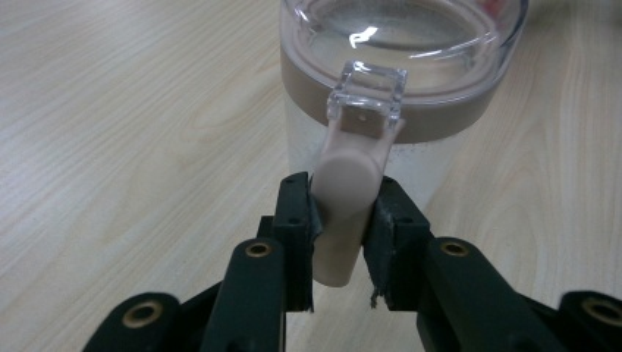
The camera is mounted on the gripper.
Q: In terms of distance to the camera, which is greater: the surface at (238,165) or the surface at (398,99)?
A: the surface at (238,165)
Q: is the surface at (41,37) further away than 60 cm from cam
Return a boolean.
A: false
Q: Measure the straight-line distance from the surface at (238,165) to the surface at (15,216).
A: 12.1 cm
